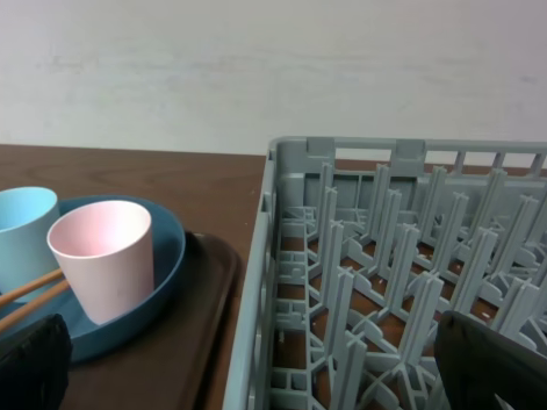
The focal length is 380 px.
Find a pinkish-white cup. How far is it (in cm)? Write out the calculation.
Location: (99, 238)
Edge pixels: (86, 205), (138, 303)
Size in the image = √((138 − 86)² + (303 − 205)²) = 111 px
Physical size ≈ 9.1 cm
Depth = focal length × physical size ÷ size in the image = 380 × 9.1 ÷ 111 = 31.2 cm
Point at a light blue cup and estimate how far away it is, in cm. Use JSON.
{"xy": [23, 260], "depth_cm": 29.6}
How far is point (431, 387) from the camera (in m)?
0.247
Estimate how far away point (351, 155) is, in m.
0.594
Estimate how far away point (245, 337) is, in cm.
17.8
